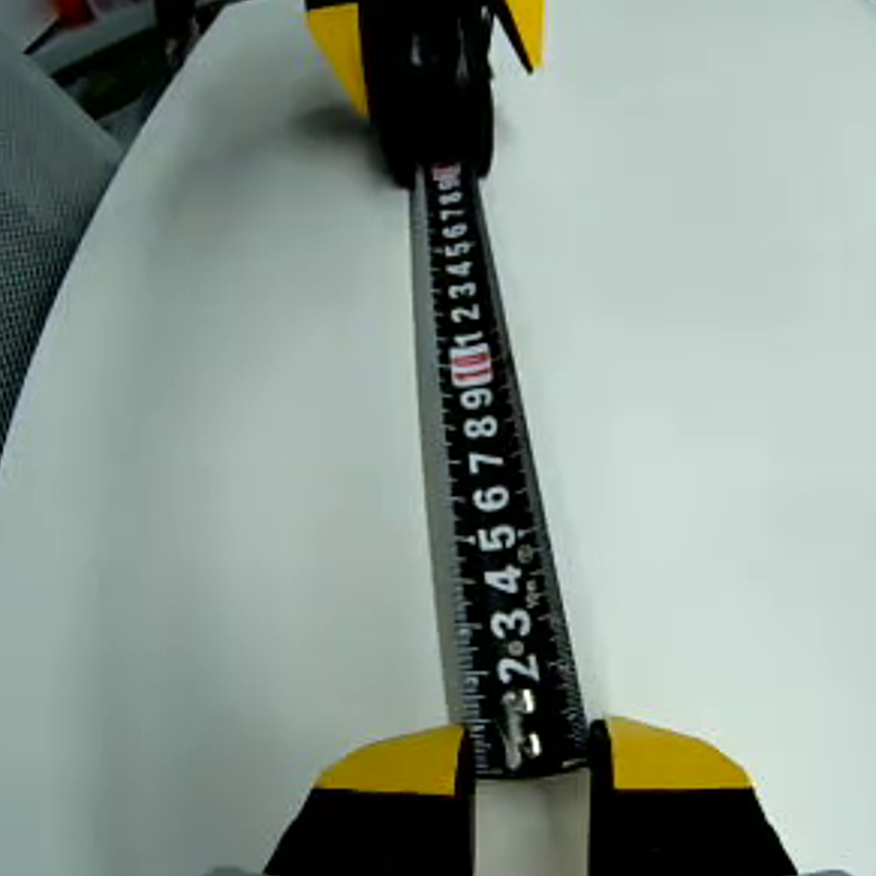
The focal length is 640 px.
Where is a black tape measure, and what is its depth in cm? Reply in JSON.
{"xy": [522, 711], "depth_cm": 11.7}
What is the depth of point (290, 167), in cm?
25.5
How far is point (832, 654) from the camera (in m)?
0.135
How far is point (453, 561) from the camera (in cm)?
14.1
